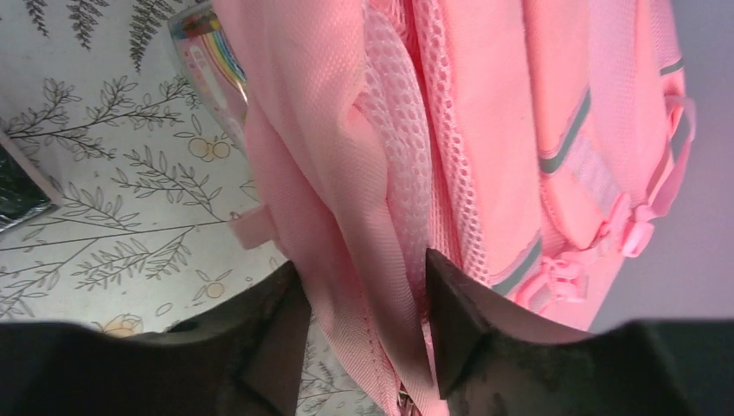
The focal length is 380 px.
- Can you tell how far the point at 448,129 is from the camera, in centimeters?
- 12.9 centimeters
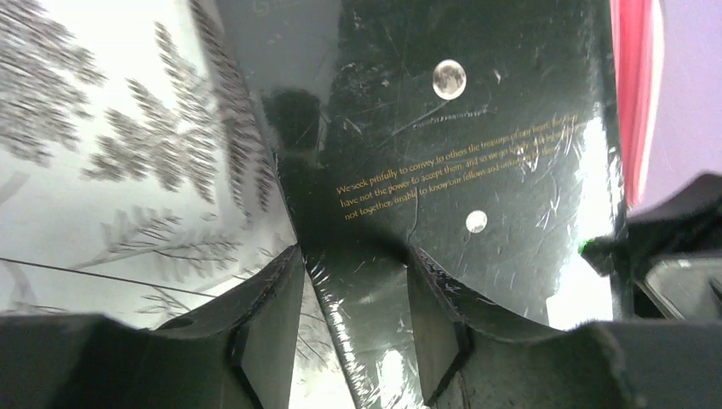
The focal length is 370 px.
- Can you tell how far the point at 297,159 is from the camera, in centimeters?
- 12.6 centimeters
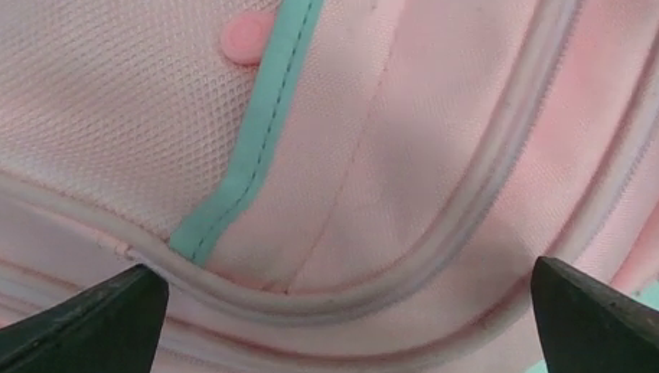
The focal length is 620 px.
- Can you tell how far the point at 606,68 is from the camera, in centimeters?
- 13.8 centimeters
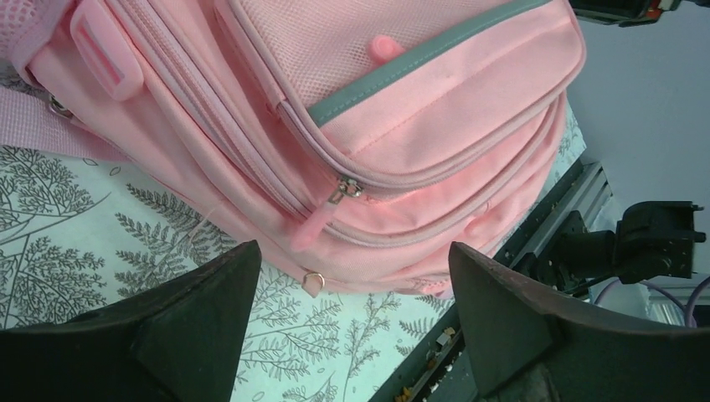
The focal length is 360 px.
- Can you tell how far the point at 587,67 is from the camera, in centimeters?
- 66.6 centimeters
